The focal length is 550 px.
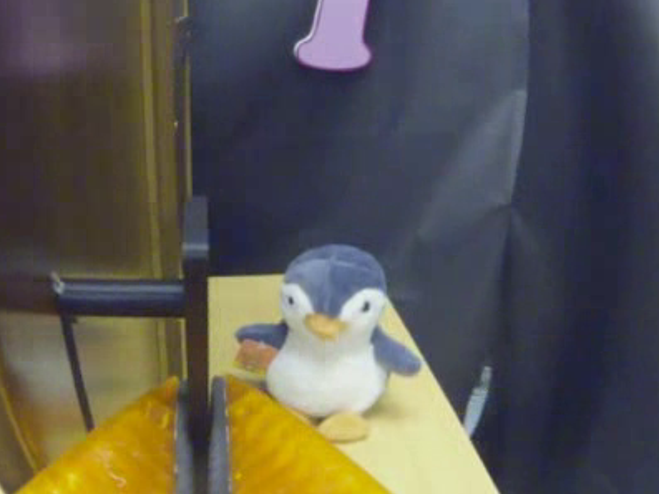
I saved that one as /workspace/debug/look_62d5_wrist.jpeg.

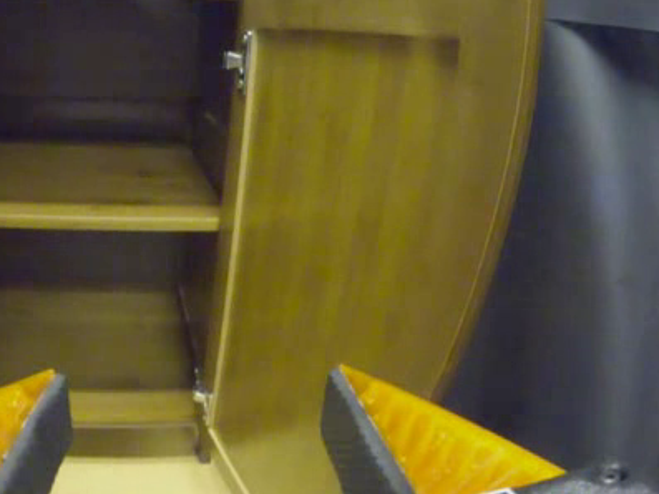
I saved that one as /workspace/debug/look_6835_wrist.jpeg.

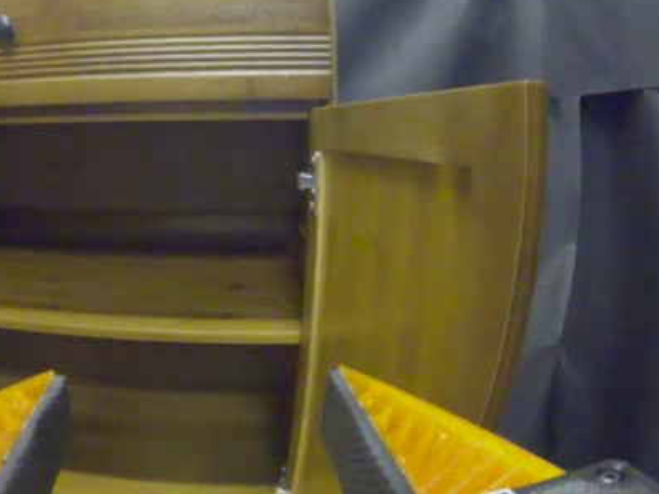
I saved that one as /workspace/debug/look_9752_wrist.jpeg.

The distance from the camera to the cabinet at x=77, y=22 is 37.2 cm.
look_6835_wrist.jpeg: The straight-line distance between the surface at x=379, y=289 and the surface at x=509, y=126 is 12.1 cm.
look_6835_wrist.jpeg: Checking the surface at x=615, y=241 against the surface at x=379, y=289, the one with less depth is the surface at x=379, y=289.
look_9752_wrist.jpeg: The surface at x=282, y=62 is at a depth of 40.5 cm.
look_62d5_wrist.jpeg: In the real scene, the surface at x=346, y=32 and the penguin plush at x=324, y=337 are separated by 60.6 cm, point to point.
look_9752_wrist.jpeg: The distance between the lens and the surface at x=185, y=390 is 85.1 cm.
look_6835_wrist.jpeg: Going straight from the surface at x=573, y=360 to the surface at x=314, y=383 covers 66.9 cm.
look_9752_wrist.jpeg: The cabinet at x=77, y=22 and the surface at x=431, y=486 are 44.9 cm apart.
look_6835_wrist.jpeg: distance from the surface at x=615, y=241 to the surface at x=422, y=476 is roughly 78.5 cm
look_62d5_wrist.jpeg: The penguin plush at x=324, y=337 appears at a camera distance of 49.1 cm.
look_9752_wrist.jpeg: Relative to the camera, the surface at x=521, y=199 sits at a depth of 17.5 cm.
